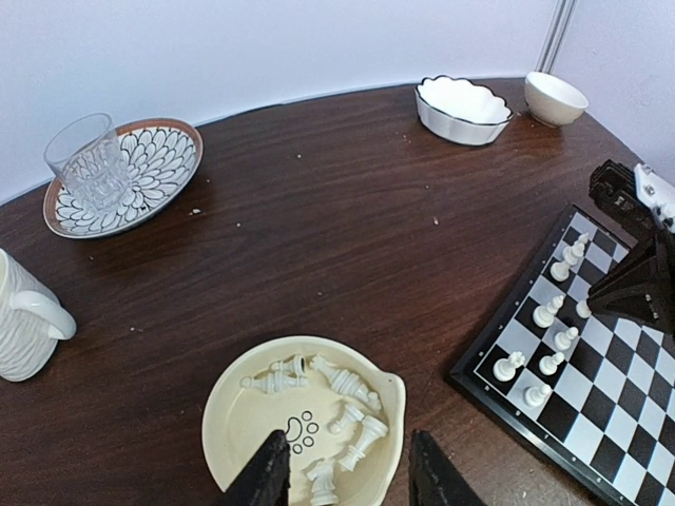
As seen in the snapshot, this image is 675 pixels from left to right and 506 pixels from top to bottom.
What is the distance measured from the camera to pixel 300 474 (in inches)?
8.07

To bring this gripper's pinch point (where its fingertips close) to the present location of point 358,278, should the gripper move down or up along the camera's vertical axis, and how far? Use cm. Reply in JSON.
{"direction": "up", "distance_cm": 3.9}

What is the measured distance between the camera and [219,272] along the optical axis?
12.15 inches

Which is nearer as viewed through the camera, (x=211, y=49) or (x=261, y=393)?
(x=261, y=393)

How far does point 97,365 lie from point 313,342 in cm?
19.6

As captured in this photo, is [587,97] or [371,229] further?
[587,97]

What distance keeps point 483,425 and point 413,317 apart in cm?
10.6

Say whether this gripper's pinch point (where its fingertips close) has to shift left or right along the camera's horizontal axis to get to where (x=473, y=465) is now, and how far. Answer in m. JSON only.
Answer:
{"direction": "right", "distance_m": 0.091}

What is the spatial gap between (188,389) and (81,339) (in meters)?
0.123

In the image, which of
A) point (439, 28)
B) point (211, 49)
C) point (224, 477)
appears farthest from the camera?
point (439, 28)

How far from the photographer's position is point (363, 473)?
0.203 meters

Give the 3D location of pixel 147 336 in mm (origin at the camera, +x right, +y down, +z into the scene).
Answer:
(-171, 63, 266)

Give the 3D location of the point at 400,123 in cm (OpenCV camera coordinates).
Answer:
(7.4, -19.5, 46.7)

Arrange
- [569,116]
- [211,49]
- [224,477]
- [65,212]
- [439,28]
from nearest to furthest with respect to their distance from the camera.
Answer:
[224,477] → [65,212] → [211,49] → [569,116] → [439,28]

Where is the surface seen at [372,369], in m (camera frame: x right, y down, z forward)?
(0.017, 0.069, 0.224)

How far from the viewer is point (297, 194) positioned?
0.371 meters

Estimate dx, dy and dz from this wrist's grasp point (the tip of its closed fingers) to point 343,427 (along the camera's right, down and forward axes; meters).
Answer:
(-0.004, 0.058, 0.130)

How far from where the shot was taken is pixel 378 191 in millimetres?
380

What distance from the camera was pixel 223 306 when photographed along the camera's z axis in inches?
11.39

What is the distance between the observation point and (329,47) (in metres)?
0.471

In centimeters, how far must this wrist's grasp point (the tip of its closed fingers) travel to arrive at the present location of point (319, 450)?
14.5

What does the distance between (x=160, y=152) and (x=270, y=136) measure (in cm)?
14.5

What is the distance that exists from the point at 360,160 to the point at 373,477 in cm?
33.4

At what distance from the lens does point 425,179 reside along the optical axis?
397 millimetres

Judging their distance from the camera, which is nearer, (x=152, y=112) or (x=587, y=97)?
(x=152, y=112)

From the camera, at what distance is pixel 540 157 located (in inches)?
17.69

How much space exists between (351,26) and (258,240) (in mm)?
369
